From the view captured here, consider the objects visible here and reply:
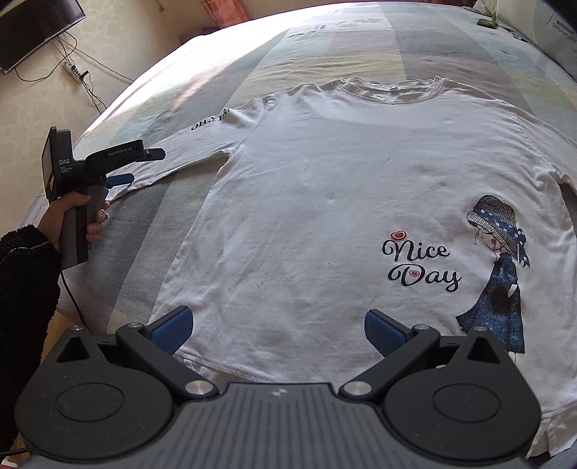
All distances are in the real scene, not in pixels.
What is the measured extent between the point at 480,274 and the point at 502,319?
46 mm

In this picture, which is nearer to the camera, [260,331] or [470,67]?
[260,331]

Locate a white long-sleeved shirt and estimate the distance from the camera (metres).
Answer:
[324,201], 0.278 metres

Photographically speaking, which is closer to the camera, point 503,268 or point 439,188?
point 503,268

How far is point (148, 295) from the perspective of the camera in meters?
0.291

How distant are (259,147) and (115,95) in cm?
189.6

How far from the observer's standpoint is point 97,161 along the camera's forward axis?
277 millimetres

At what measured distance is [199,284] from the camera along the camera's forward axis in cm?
27.4

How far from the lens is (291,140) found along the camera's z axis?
0.350 metres

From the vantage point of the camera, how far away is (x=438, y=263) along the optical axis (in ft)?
0.677

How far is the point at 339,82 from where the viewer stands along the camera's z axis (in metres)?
0.403

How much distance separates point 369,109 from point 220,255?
0.961ft

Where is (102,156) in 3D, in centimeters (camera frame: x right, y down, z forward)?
(-22.8, -11.9, 28.0)

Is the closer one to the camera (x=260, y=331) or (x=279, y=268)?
(x=260, y=331)

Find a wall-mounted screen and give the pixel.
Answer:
(32, 28)

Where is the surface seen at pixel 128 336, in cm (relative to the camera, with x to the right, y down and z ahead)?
(-5.0, 2.9, 7.6)

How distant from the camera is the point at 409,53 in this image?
0.416m

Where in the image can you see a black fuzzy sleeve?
(25, 288)

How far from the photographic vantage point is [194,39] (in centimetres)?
130.6

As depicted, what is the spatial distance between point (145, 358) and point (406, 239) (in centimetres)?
22.8
